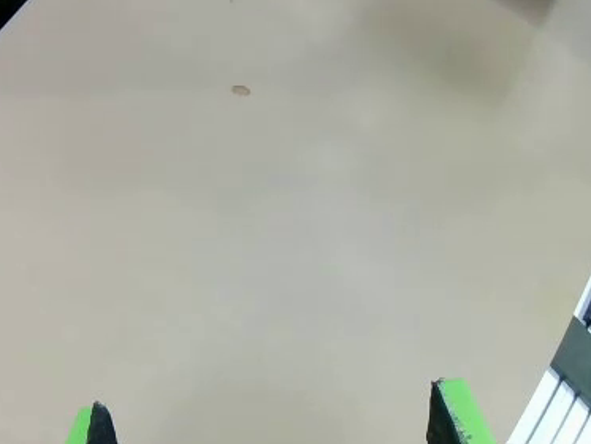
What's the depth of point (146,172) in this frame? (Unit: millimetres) Roughly 470 mm.
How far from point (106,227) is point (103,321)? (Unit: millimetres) Roughly 78 mm.
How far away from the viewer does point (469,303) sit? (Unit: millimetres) Roughly 467 mm.
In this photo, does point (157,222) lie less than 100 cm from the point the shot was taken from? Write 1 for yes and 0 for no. 1
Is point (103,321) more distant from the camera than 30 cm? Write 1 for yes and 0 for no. 1
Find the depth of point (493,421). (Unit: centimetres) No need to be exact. Roughly 44 cm.
